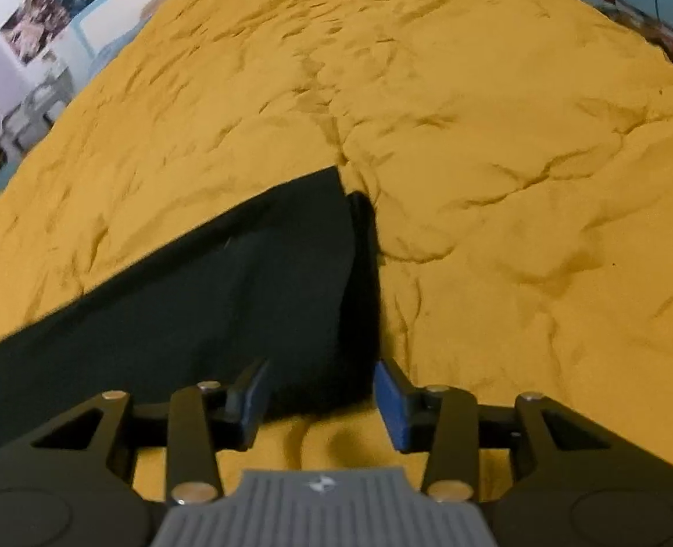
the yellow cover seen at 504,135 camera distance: 28.2cm
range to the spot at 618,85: 26.3cm
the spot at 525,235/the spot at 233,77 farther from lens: the spot at 233,77
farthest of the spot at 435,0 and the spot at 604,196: the spot at 435,0
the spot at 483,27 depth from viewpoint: 44.7cm
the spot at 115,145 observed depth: 82.7cm
